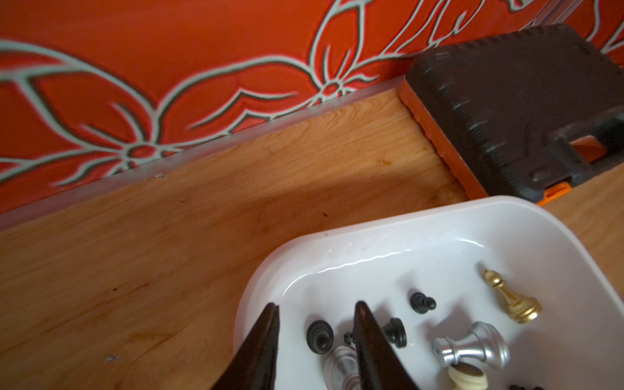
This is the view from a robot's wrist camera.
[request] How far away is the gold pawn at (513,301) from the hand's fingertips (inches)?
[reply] about 7.6 inches
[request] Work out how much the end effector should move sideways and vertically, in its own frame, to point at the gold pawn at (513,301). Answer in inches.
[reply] right by 6.6 inches and down by 3.0 inches
